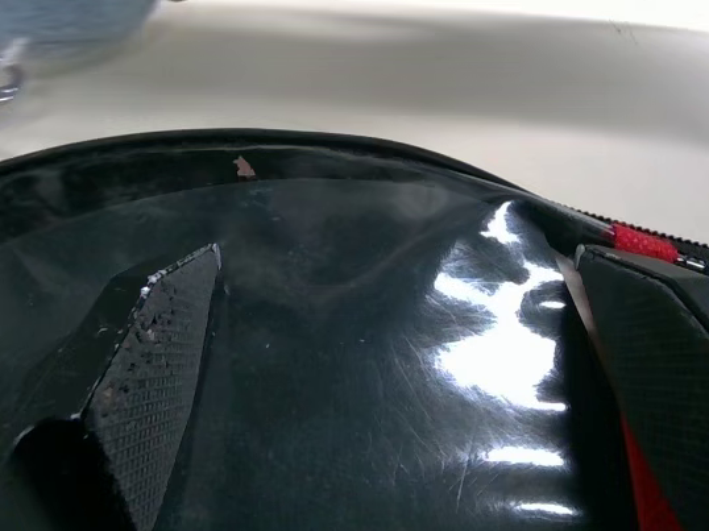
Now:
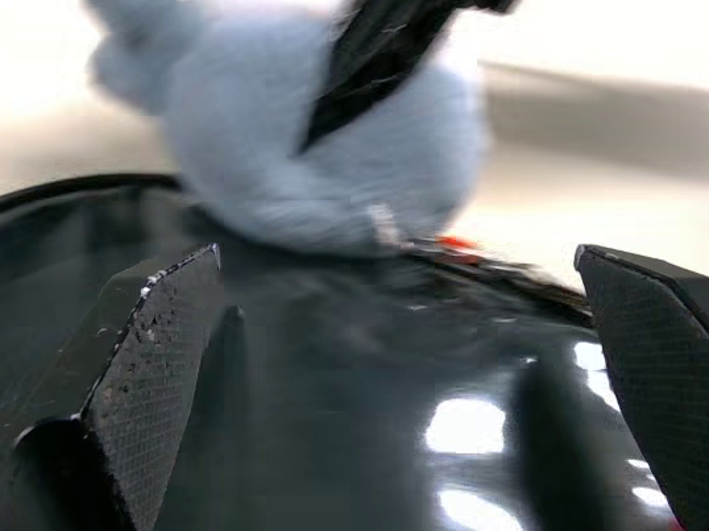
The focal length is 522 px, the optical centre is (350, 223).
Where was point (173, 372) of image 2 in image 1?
on the gripper
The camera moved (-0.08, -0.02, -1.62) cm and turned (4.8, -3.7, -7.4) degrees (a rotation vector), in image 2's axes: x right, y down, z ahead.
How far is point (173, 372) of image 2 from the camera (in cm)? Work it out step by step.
In image 1: it moves with the camera, so can't triangulate
Estimated depth ~ 7.7 cm
